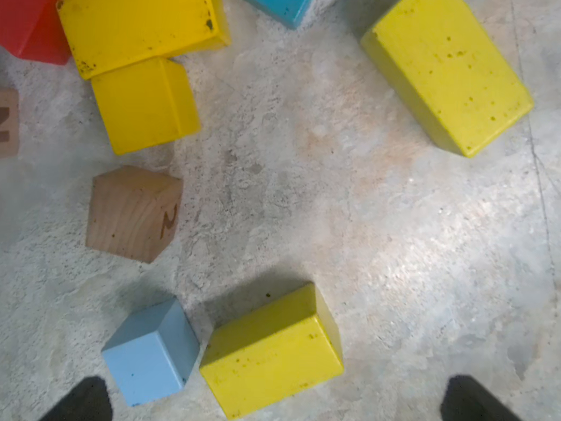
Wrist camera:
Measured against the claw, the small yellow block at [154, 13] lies left.
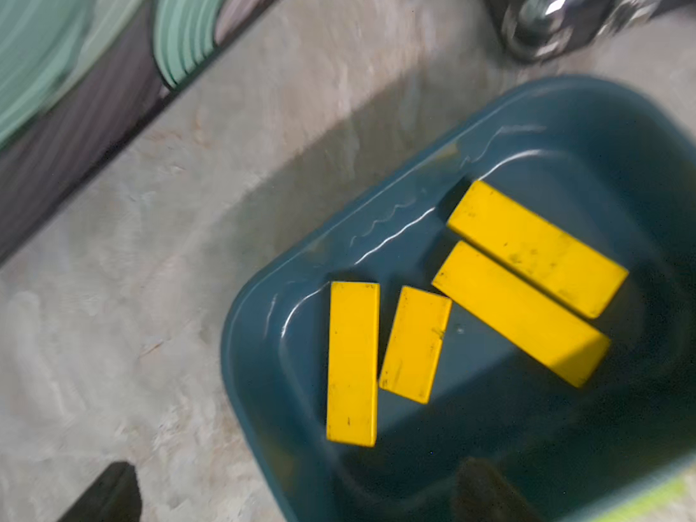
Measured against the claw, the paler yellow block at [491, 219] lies right.
